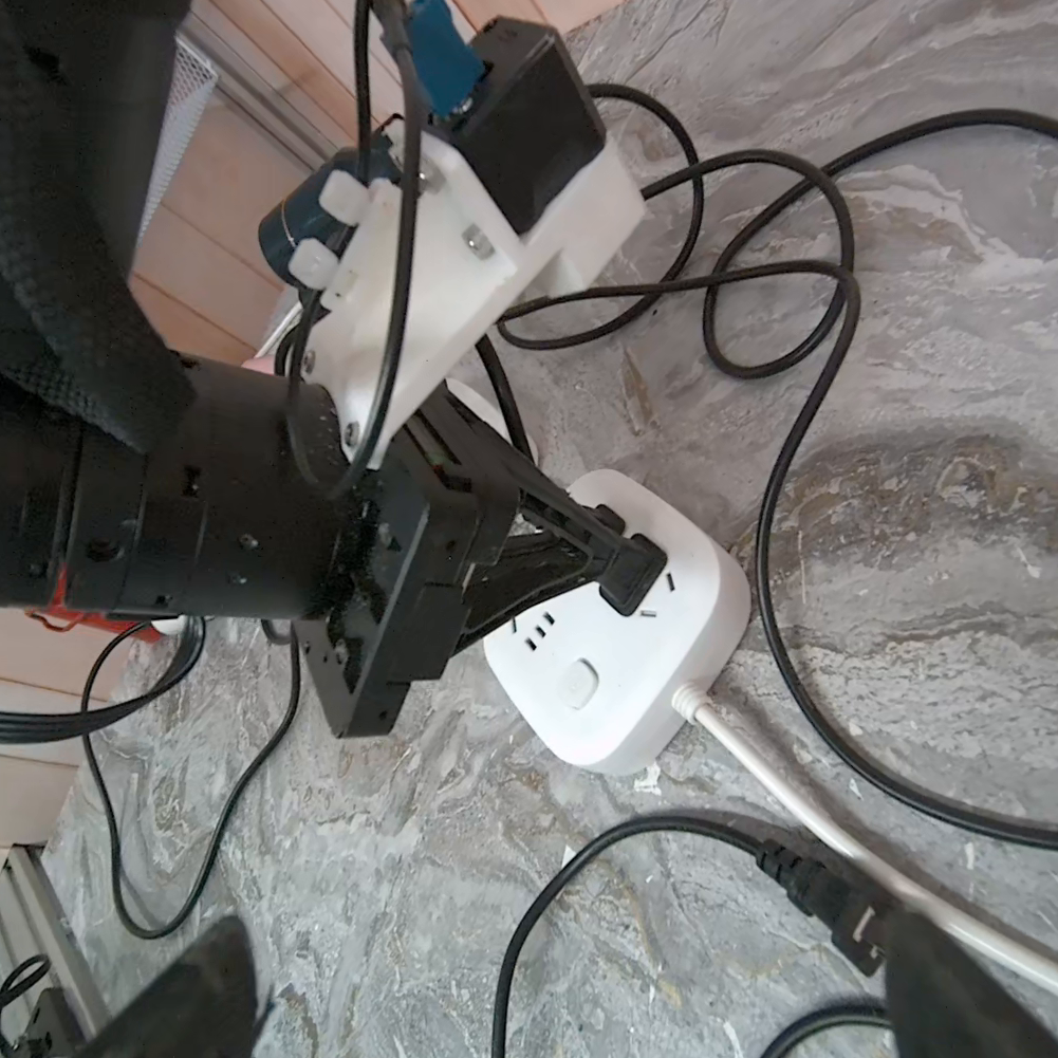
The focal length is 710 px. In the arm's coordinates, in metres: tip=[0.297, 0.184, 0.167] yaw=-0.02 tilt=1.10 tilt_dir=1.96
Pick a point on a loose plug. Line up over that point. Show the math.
Loose plug: pixel (814, 893)
Spot straight below the gripper: (915, 963)
Offset right in the image ~ -0.018 m
Offset up in the image ~ 0.016 m
Image right, in the arm's axes = (cos(yaw), sin(yaw)) = (cos(-0.02), sin(-0.02)) = (1.000, -0.020)
Image up, in the arm's axes = (-sin(yaw), cos(yaw)) = (0.020, 1.000)
Move = offset right * image right + offset up * image up = -0.018 * (1.000, -0.020) + 0.016 * (0.020, 1.000) = (-0.018, 0.016) m
Target = tip + move = (0.297, 0.184) + (-0.018, 0.016) = (0.279, 0.200) m
Distance to move = sqrt((-0.018)**2 + 0.016**2) = 0.024 m
Lined up before the move (within 0.02 m)? 0.024 >= 0.02, so no
